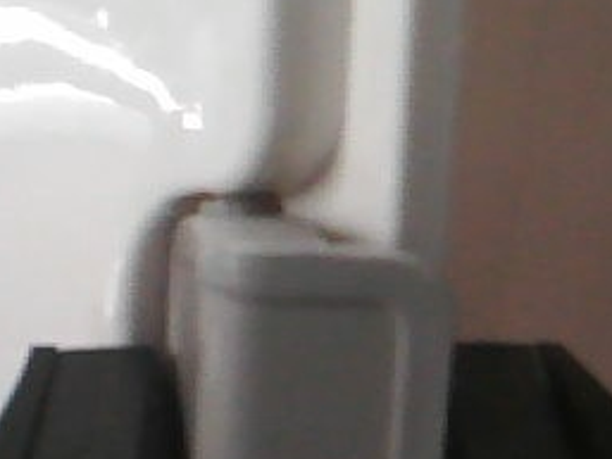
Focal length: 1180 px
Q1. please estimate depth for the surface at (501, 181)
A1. I'd say 0.118 m.

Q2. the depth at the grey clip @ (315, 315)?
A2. Depth: 0.088 m.

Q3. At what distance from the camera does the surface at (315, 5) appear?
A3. The depth is 0.103 m.

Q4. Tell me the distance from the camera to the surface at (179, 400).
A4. Around 0.096 m.

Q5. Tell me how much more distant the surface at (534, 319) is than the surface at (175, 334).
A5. by 0.027 m

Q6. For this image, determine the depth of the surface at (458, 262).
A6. Looks like 0.116 m.

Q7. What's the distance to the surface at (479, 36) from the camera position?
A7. It's about 0.111 m away.

